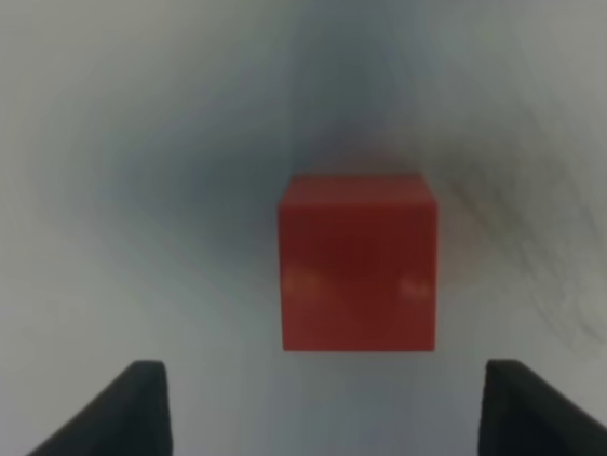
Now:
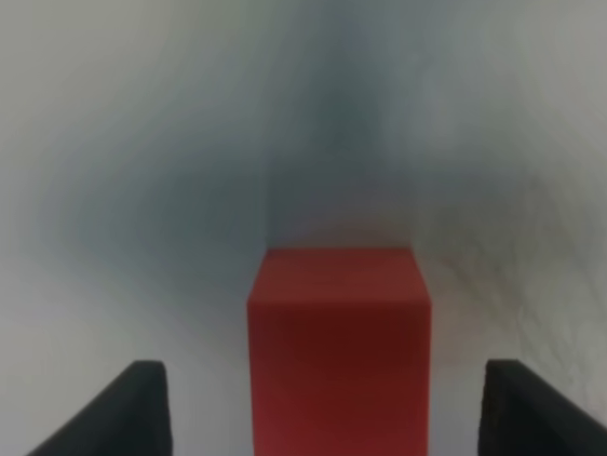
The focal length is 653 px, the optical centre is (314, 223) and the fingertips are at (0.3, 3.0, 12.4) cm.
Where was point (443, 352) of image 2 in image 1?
[449, 272]
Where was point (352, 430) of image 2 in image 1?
[368, 322]
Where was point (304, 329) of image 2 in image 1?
[327, 229]
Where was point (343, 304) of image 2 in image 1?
[361, 206]
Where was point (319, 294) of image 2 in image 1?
[340, 200]
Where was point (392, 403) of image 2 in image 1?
[403, 297]
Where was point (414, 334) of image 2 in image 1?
[422, 233]
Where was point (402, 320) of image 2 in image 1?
[411, 221]
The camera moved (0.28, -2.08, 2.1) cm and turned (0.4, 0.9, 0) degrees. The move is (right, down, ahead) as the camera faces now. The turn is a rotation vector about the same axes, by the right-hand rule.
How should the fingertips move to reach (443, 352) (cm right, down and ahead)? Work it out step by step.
Same point in image 1: (449, 272)
Lens distortion: small
Without the rotation = (449, 272) rotated by (-0.4, -0.9, 0) degrees = (438, 276)
Parallax in y = 276 - 352 = -76 px
Pixels from centre = 276 - 223 = 53 px
Depth = (focal length * move down - pixels from centre * move ahead) / parallax = (653 * (-2.08) - 53 * 2.1) / (-76) = (-1358.24 - 111.3) / (-76) = -1469.54 / (-76) = 19.3 cm
Right of the camera = (x - centre x) * depth / focal length = (443 - 314) * 19.3 / 653 = 3.8 cm
Down from the camera = (y - centre y) * depth / focal length = (352 - 223) * 19.3 / 653 = 3.8 cm
From the fingertips = (right, down, depth) - fingertips = (3.8, 3.8, 19.3) - (0.3, 3.0, 12.4) = (3.5, 0.8, 6.9) cm
If I closed now, would that point be between the fingertips? no
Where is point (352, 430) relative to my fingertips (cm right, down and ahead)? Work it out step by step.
Same point in image 1: (368, 322)
Lens distortion: small
Without the rotation = (368, 322) rotated by (-0.4, -0.9, 0) degrees = (358, 327)
Parallax in y = 327 - 430 = -103 px
Pixels from centre = 327 - 223 = 104 px
Depth = (focal length * move down - pixels from centre * move ahead) / parallax = (653 * (-2.08) - 104 * 2.1) / (-103) = (-1358.24 - 218.4) / (-103) = -1576.64 / (-103) = 15.3 cm
Right of the camera = (x - centre x) * depth / focal length = (352 - 314) * 15.3 / 653 = 0.9 cm
Down from the camera = (y - centre y) * depth / focal length = (430 - 223) * 15.3 / 653 = 4.9 cm
From the fingertips = (right, down, depth) - fingertips = (0.9, 4.9, 15.3) - (0.3, 3.0, 12.4) = (0.6, 1.9, 2.9) cm
If I closed now, would that point be between the fingertips? no
